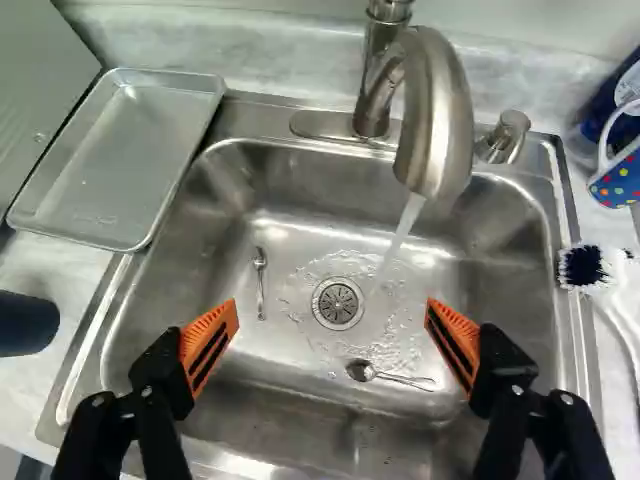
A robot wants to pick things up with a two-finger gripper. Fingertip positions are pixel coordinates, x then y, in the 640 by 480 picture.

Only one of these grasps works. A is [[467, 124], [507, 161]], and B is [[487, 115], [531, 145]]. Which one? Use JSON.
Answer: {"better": "B", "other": "slips"}

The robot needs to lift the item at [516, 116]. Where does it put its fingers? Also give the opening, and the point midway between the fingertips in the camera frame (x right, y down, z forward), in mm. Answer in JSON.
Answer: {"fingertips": [[485, 122], [528, 157]], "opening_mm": 80, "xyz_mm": [260, -163, 347]}

